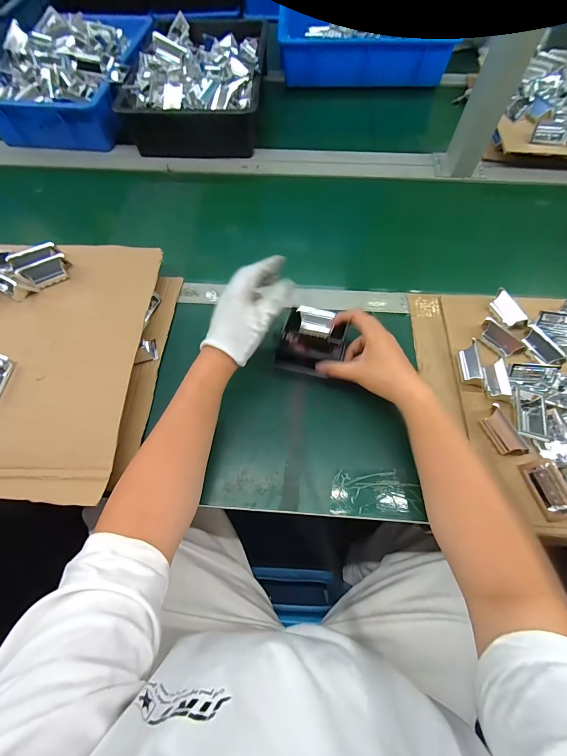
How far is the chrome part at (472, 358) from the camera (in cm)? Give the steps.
Edges: (472, 339), (481, 382)
Real size ≈ 5.9 cm
Size in pixels = √((481 − 472)² + (382 − 339)²) = 44 px
Focal length ≈ 320 px
Distance from the camera = focal length × real size ÷ size in pixels = 320 × 5.9 ÷ 44 = 42.9 cm
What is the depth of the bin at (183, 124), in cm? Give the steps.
Edges: (115, 98), (260, 98)
Real size ≈ 30.4 cm
Size in pixels = 260 − 115 = 145 px
Distance from the camera = focal length × real size ÷ size in pixels = 320 × 30.4 ÷ 145 = 67.1 cm
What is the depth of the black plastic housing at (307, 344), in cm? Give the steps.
Edges: (277, 343), (348, 344)
Real size ≈ 9.8 cm
Size in pixels = √((348 − 277)² + (344 − 343)²) = 71 px
Distance from the camera = focal length × real size ÷ size in pixels = 320 × 9.8 ÷ 71 = 44.2 cm
